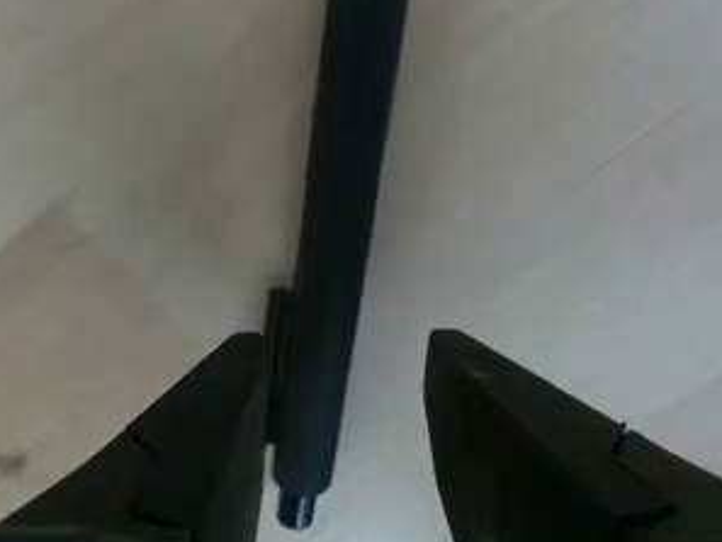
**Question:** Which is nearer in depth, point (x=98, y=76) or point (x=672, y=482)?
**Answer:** point (x=672, y=482)

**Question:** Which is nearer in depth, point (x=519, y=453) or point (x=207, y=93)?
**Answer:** point (x=519, y=453)

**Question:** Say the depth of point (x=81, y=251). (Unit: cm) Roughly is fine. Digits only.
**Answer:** 12

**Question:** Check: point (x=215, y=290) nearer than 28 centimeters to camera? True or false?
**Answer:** True.

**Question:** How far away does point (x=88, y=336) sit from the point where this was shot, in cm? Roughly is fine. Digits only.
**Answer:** 12

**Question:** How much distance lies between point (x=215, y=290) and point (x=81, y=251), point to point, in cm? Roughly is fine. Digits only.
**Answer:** 2

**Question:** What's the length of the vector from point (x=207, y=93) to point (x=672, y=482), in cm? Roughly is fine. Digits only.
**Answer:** 7

